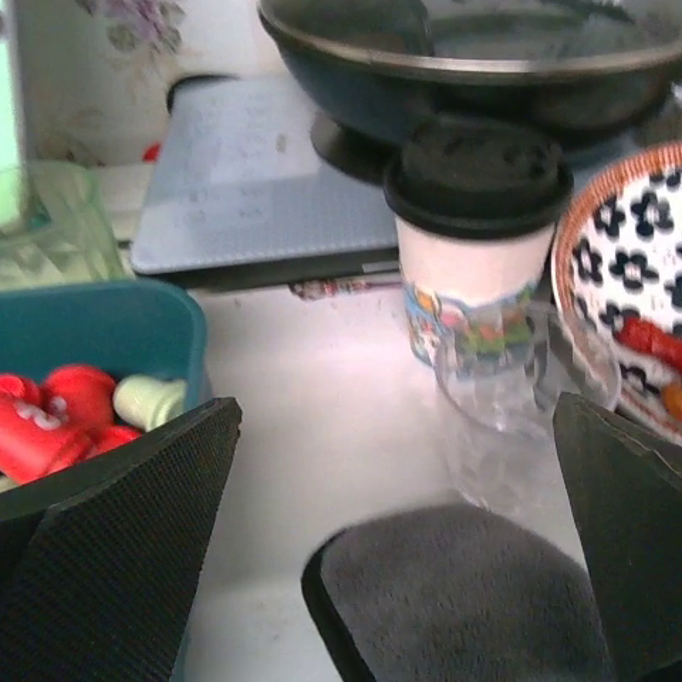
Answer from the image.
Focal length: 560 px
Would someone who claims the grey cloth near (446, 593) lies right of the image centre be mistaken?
no
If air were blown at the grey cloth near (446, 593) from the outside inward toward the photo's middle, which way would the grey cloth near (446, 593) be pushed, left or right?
left
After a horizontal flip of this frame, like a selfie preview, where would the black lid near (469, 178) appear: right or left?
left
